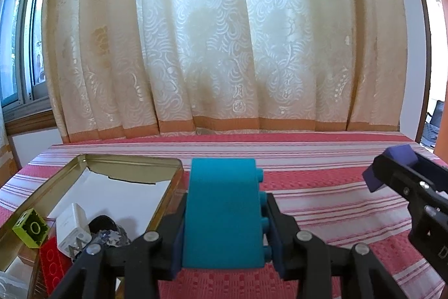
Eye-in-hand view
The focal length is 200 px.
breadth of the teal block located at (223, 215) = 3.8 centimetres
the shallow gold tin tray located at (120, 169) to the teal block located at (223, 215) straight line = 24.6 centimetres
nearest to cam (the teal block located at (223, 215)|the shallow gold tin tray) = The teal block
